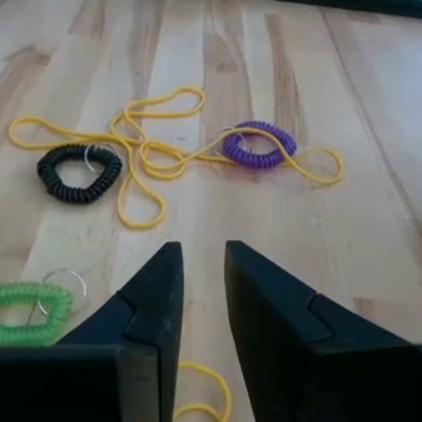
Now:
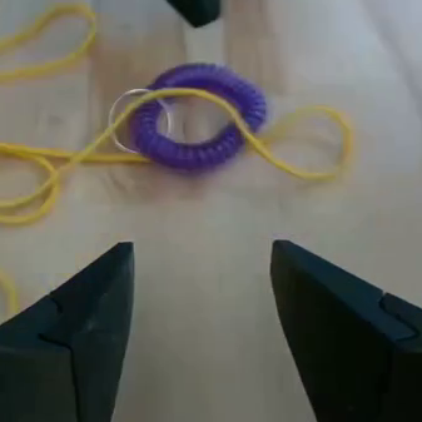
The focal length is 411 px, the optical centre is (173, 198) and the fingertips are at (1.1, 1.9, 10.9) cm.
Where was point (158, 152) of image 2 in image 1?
[238, 157]
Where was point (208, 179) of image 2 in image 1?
[263, 174]
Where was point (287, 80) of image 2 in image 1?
[308, 136]
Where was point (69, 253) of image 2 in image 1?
[189, 195]
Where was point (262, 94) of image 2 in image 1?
[294, 140]
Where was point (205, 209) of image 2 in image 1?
[261, 187]
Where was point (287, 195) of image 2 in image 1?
[305, 189]
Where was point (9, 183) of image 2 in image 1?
[160, 160]
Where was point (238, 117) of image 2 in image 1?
[281, 146]
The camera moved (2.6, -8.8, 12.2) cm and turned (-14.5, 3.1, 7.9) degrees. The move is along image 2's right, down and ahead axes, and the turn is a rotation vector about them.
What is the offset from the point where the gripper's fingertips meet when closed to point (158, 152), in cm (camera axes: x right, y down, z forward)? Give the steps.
Match in image 1: (238, 157)
Lens distortion: small
Corrected for the turn = (238, 157) rotated by (14.5, -3.1, -7.9) degrees = (205, 40)
Disparity in y = 40 − 152 = -112 px
Pixels from centre = 40 − 198 = -158 px
Depth = (focal length × move down − pixels from centre × move ahead) ÷ disparity = (411 × (-8.8) − (-158) × 12.2) ÷ (-112) = (-3616.8 − (-1927.6)) ÷ (-112) = -1689.2 ÷ (-112) = 15.1 cm
Right of the camera = (x − centre x) × depth ÷ focal length = (158 − 173) × 15.1 ÷ 411 = -0.6 cm
Down from the camera = (y − centre y) × depth ÷ focal length = (152 − 198) × 15.1 ÷ 411 = -1.7 cm
From the fingertips = (right, down, depth) − fingertips = (-0.6, -1.7, 15.1) − (1.1, 1.9, 10.9) = (-1.7, -3.6, 4.2) cm
Would closing now pinch that exact spot? no
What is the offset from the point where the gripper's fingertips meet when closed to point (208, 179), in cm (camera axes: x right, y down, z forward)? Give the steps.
Match in image 1: (263, 174)
Lens distortion: small
Corrected for the turn = (263, 174) rotated by (14.5, -3.1, -7.9) degrees = (232, 55)
Disparity in y = 55 − 179 = -124 px
Pixels from centre = 55 − 198 = -143 px
Depth = (focal length × move down − pixels from centre × move ahead) ÷ disparity = (411 × (-8.8) − (-143) × 12.2) ÷ (-124) = (-3616.8 − (-1744.6)) ÷ (-124) = -1872.2 ÷ (-124) = 15.1 cm
Right of the camera = (x − centre x) × depth ÷ focal length = (208 − 173) × 15.1 ÷ 411 = 1.3 cm
Down from the camera = (y − centre y) × depth ÷ focal length = (179 − 198) × 15.1 ÷ 411 = -0.7 cm
From the fingertips = (right, down, depth) − fingertips = (1.3, -0.7, 15.1) − (1.1, 1.9, 10.9) = (0.2, -2.6, 4.2) cm
Would closing now pinch that exact spot? no
